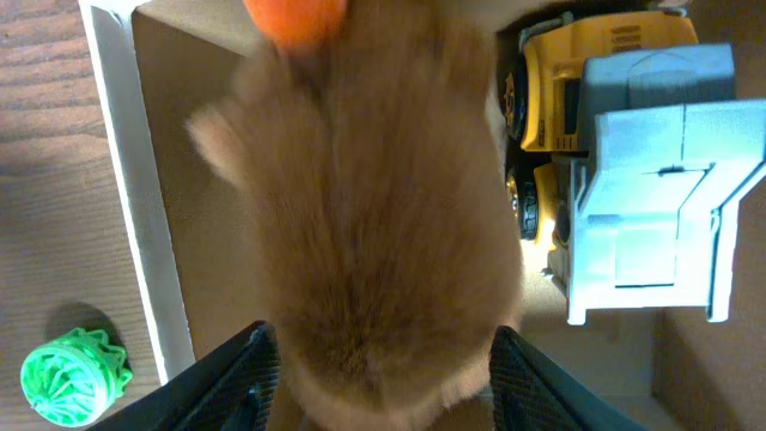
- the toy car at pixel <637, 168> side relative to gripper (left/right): right
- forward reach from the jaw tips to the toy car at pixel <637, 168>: 0.027m
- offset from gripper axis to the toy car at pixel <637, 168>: right by 0.069m, then up by 0.040m
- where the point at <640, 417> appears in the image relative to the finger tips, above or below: below
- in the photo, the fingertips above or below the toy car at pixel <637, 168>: below
